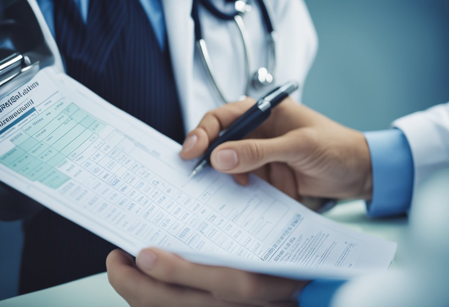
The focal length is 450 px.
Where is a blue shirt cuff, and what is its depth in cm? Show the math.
Location: (390, 172)
Endpoints: (389, 129), (391, 214)
Span in the image = √((391 − 389)² + (214 − 129)²) = 85 px
True span ≈ 7.6 cm
Depth = focal length × true span ÷ span in the image = 450 × 7.6 ÷ 85 = 40.2 cm
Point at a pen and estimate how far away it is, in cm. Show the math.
Location: (249, 120)
Endpoints: (188, 176), (295, 82)
Span in the image = √((295 − 188)² + (176 − 82)²) = 142 px
True span ≈ 11.2 cm
Depth = focal length × true span ÷ span in the image = 450 × 11.2 ÷ 142 = 35.5 cm
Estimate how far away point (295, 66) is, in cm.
46.7
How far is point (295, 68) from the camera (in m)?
0.47
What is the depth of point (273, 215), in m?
0.33
